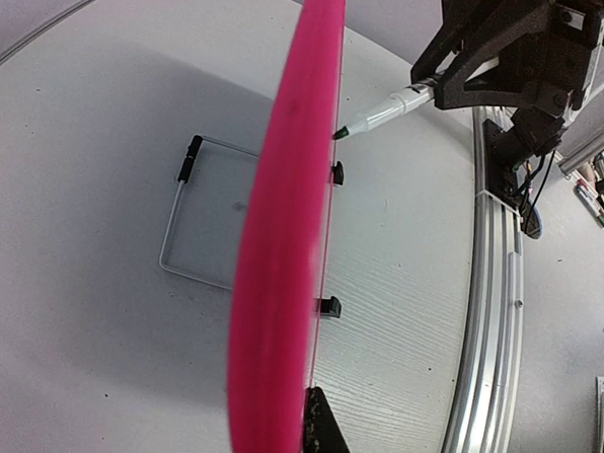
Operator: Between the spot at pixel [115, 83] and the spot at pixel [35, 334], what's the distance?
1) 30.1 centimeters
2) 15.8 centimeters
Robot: 1
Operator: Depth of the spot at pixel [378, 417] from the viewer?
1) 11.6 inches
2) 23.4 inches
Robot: 1
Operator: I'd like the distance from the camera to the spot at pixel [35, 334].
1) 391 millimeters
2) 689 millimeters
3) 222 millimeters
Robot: 3
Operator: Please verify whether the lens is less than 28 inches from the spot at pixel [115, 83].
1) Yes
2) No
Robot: 1
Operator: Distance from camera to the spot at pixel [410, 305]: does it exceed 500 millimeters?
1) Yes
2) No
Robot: 2
